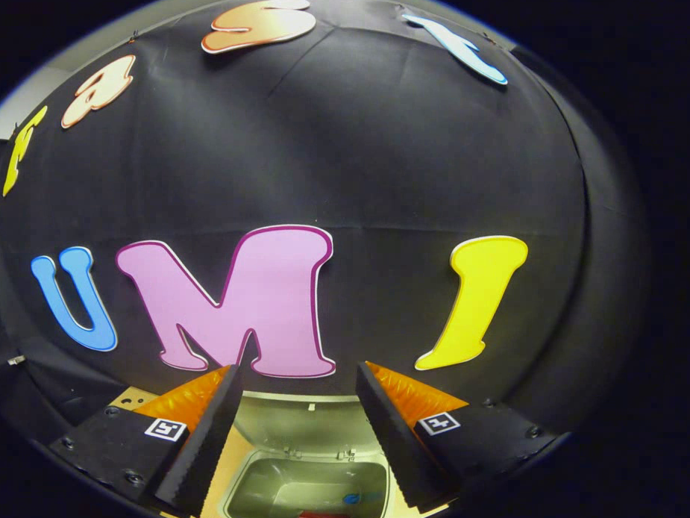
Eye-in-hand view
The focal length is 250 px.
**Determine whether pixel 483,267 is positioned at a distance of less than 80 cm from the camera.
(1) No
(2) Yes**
2

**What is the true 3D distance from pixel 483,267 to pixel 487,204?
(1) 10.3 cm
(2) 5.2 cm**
1

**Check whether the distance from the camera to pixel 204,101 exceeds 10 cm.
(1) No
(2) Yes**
2

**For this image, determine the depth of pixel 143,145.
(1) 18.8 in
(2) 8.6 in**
2

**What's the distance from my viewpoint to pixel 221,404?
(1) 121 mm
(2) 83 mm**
2

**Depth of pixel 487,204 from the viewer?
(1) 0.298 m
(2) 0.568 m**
1

